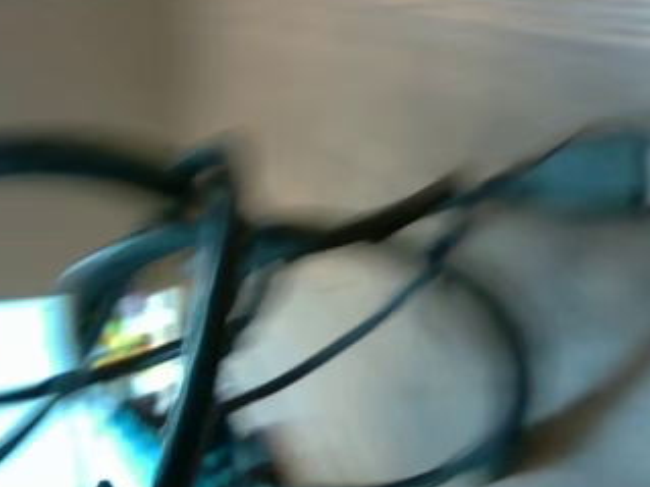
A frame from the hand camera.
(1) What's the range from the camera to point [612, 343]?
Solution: 17.2 centimetres.
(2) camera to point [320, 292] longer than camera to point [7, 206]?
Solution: Nope.
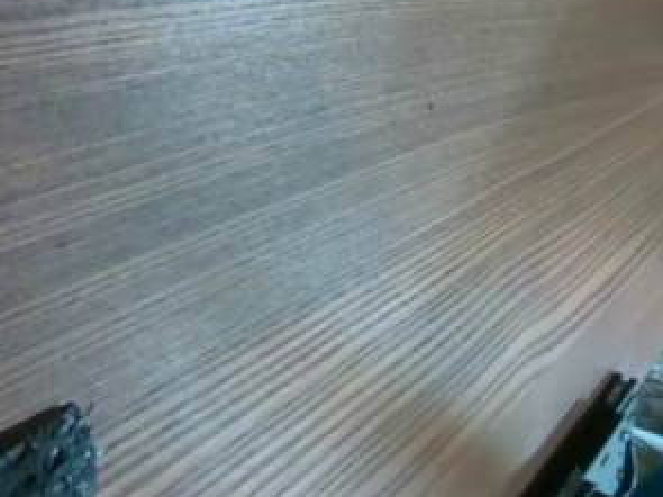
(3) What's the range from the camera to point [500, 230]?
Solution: 36.2 centimetres.
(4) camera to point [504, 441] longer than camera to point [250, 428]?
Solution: Yep.
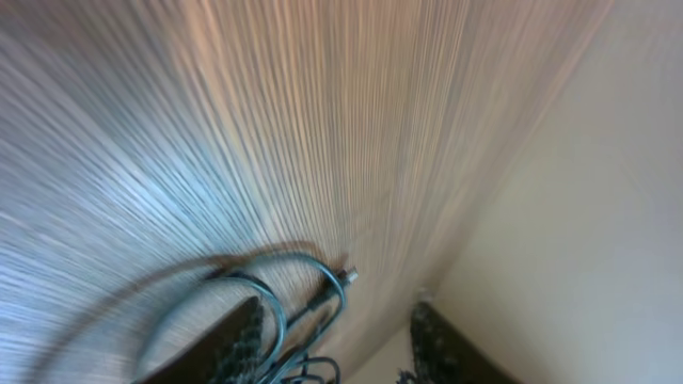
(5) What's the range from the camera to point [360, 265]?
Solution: 33.7 centimetres.
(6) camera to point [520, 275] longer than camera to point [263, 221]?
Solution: Yep.
